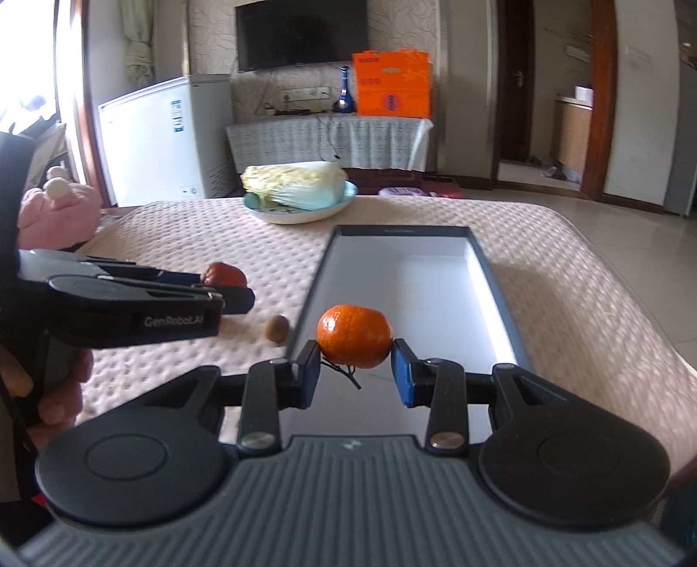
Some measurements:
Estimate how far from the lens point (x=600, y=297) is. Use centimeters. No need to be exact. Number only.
32

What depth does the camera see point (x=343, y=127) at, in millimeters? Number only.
1707

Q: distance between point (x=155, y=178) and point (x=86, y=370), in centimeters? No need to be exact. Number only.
211

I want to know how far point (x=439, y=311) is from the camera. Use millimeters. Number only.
318

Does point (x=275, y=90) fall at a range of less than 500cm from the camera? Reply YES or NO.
YES.

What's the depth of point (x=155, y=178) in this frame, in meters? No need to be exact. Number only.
1.78

